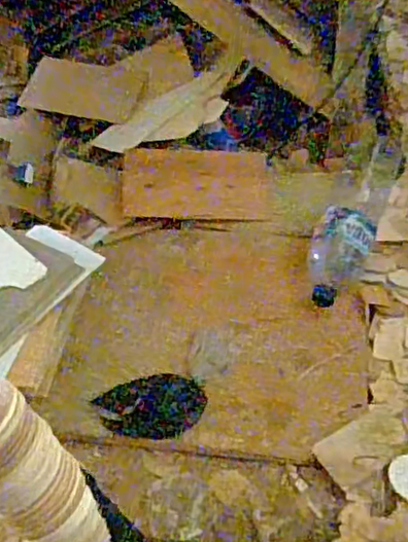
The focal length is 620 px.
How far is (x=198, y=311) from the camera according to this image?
0.941 meters

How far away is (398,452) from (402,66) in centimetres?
67.4

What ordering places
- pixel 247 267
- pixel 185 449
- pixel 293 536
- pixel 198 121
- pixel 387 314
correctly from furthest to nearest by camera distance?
pixel 198 121 > pixel 247 267 > pixel 387 314 > pixel 185 449 > pixel 293 536

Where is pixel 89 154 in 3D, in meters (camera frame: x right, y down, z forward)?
(-0.208, -0.211, 1.116)

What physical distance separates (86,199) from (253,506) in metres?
0.594

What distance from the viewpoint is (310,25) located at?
1.020 m

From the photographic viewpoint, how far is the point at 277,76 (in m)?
1.066

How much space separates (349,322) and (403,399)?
13.7cm

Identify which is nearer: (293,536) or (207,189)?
(293,536)

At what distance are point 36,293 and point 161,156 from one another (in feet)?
1.287

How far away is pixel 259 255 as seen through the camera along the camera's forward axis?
99.9 cm

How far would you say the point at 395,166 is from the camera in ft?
3.362

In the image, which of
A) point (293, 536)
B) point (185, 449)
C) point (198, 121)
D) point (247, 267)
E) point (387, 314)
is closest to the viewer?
point (293, 536)

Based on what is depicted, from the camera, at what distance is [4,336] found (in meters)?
0.779

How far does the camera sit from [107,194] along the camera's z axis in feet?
3.551

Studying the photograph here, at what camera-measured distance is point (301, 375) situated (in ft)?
2.769

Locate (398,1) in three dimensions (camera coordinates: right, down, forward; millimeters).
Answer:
(342, -476, 1097)

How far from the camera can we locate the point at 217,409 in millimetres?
817

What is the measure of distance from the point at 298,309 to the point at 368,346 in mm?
113

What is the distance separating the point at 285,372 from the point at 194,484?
0.196 meters

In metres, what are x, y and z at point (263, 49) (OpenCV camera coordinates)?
(0.102, -0.382, 1.065)

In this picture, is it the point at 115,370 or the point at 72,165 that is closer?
the point at 115,370

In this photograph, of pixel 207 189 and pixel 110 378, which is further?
pixel 207 189
